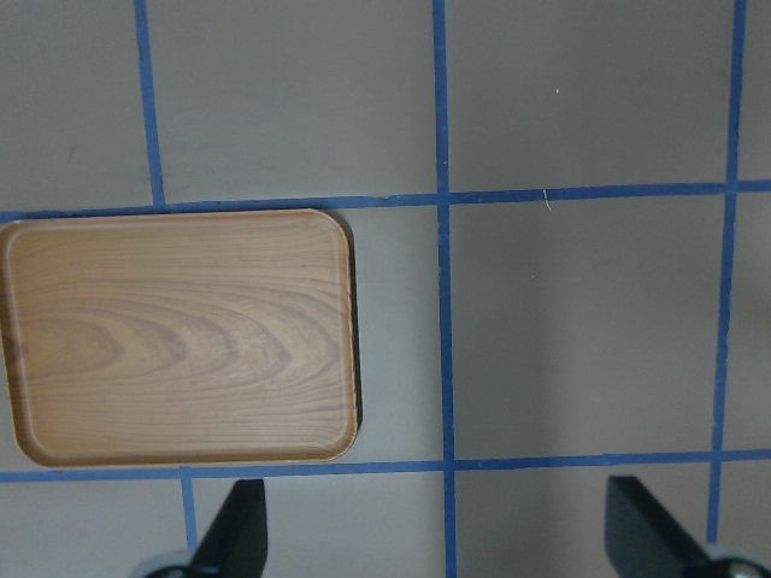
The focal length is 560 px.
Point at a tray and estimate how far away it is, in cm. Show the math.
Position in the image: (182, 336)
Opposite edges: (176, 215), (184, 464)
Apparent size = √((184 - 176)² + (464 - 215)²) = 249 px
Actual size ≈ 22.8 cm
Depth = focal length × actual size / apparent size = 560 × 22.8 / 249 = 51.3 cm
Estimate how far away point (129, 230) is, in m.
0.48
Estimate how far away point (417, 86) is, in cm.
46.2
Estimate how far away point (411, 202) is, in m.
0.48
